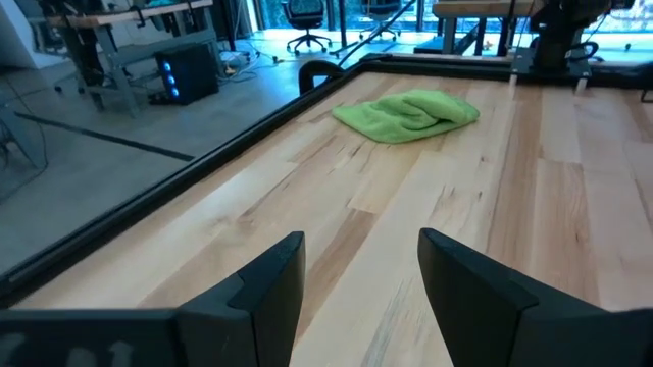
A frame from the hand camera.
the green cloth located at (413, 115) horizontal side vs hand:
Right.
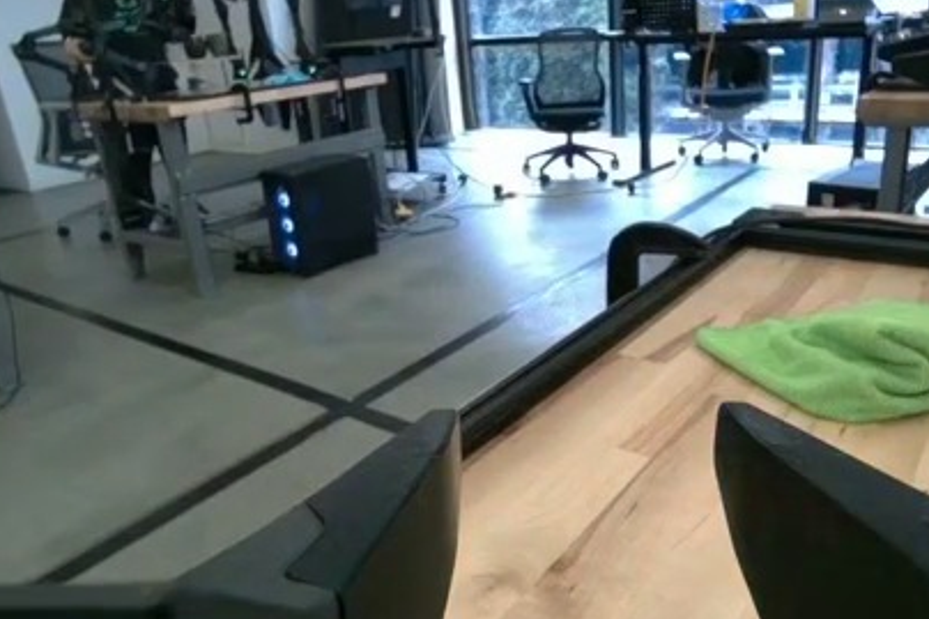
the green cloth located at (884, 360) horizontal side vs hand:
Right.
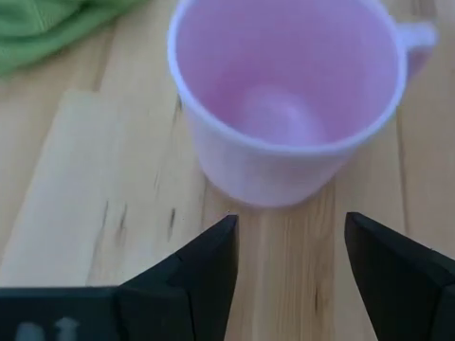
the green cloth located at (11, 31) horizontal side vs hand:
Left.
